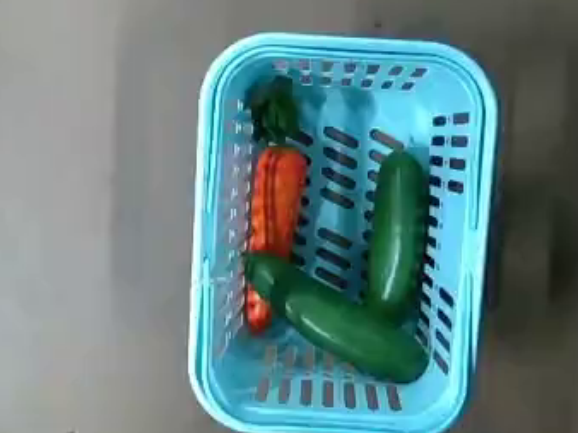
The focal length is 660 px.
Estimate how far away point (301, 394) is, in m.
0.505
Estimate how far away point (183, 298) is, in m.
0.610
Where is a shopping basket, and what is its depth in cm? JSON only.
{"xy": [457, 278], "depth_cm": 47.7}
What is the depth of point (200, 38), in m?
0.585
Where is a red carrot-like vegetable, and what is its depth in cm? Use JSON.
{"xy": [276, 216], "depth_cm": 56.1}
